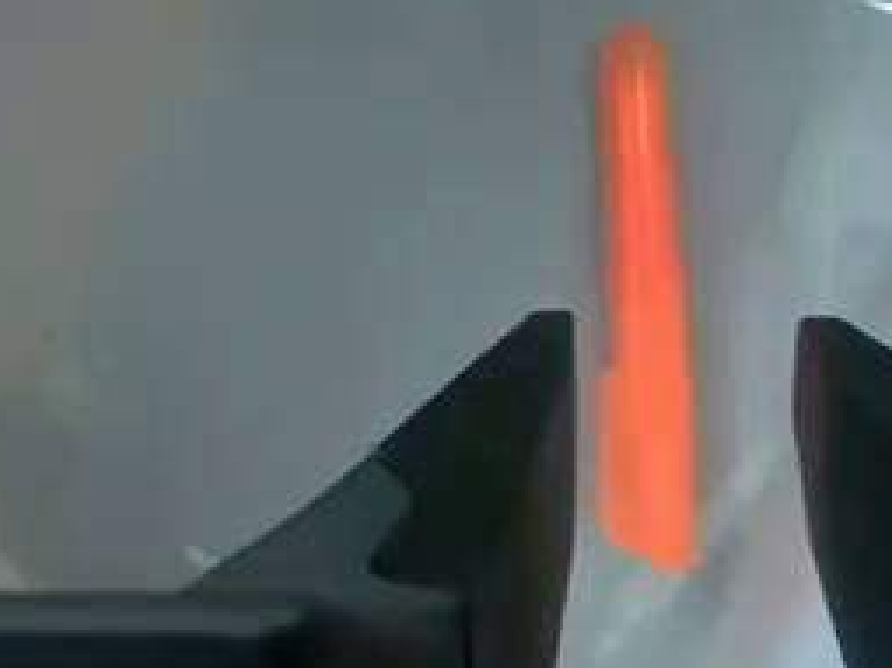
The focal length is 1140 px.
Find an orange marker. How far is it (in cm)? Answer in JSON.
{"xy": [641, 327], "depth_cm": 17.6}
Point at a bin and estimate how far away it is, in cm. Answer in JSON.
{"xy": [250, 64], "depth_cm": 17.8}
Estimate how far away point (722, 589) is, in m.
0.18
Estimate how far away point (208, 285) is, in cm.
17.9
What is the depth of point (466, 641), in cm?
5.5
